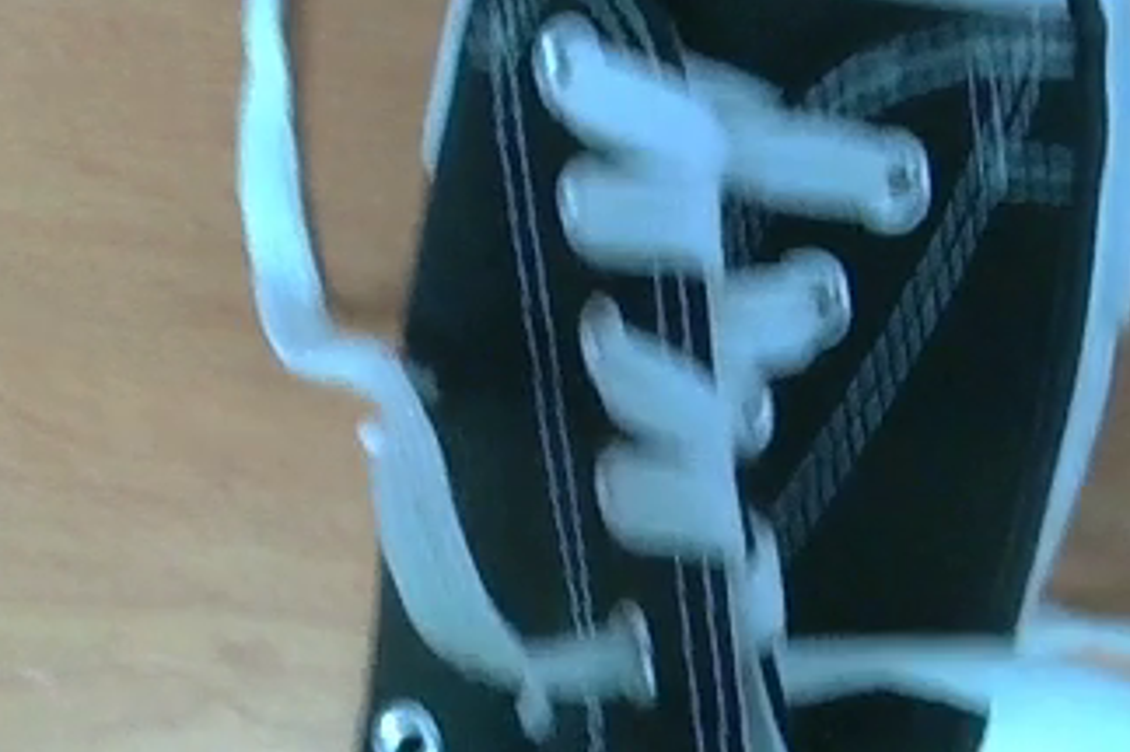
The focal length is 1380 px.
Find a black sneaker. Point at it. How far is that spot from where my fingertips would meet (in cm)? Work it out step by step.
Where the fingertips would meet: pixel (593, 717), depth ≈ 9.5 cm
Black sneaker: pixel (774, 278), depth ≈ 15.8 cm
Forward = object depth − fingertip depth = 15.8 − 9.5 = 6.3 cm
Right of the fingertips ≈ 2.1 cm
Down from the fingertips ≈ -2.9 cm
Total distance = √(forward² + right² + down²) = √(6.3² + 2.1² + (-2.9)²) = 7.2 cm
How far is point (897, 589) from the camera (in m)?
0.159
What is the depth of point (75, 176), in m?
0.214
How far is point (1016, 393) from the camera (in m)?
0.163
